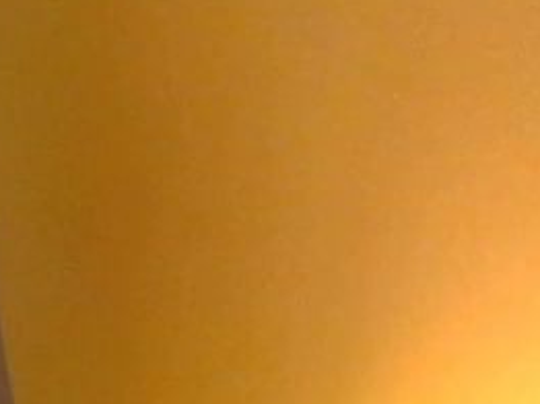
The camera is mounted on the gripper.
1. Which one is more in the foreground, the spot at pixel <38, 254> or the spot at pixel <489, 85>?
The spot at pixel <38, 254>, I think.
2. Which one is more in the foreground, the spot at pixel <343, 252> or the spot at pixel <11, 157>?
The spot at pixel <11, 157>, I think.
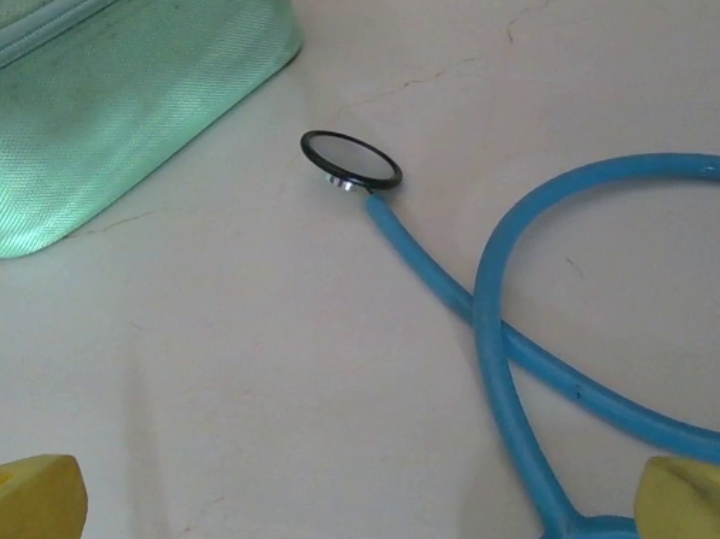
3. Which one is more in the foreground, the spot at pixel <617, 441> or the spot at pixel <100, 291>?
The spot at pixel <617, 441>, I think.
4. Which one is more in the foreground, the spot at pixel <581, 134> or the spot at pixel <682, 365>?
The spot at pixel <682, 365>, I think.
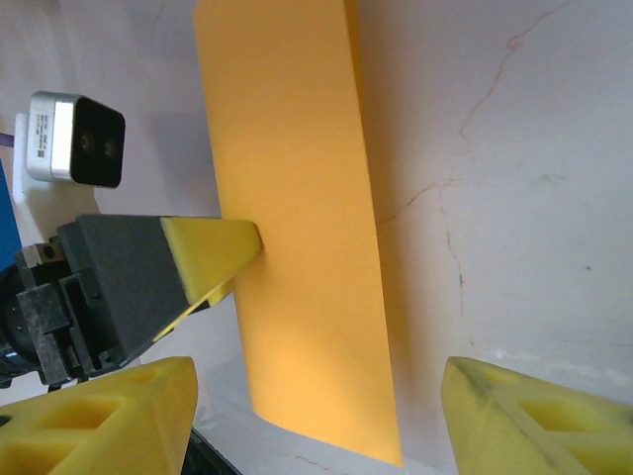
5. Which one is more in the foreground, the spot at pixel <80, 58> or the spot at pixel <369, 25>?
The spot at pixel <369, 25>, I think.
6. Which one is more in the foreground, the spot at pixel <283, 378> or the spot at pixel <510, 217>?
The spot at pixel <510, 217>, I think.
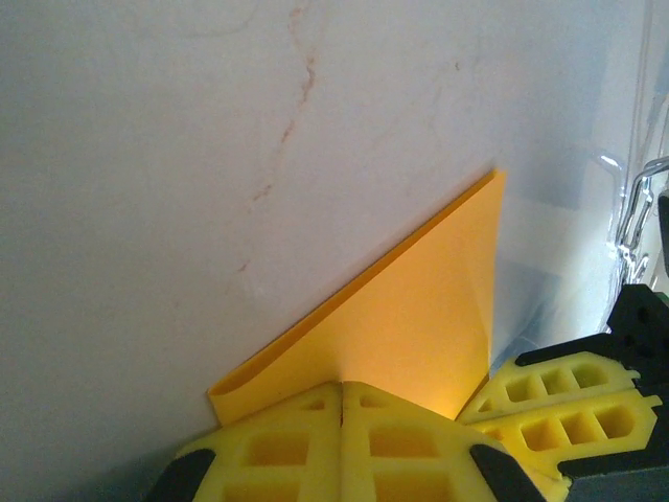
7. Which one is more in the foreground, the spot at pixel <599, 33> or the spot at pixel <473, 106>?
The spot at pixel <473, 106>, I think.
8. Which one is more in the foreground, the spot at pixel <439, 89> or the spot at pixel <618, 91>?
The spot at pixel <439, 89>, I think.
